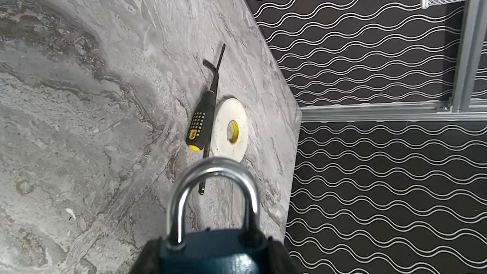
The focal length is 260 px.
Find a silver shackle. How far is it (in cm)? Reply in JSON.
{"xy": [213, 166], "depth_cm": 8.8}
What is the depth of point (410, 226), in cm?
60.9
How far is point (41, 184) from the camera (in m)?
0.240
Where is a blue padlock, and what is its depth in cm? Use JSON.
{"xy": [213, 264], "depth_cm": 8.0}
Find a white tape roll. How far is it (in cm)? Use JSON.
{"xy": [229, 142], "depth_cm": 48.3}
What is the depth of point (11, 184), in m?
0.221
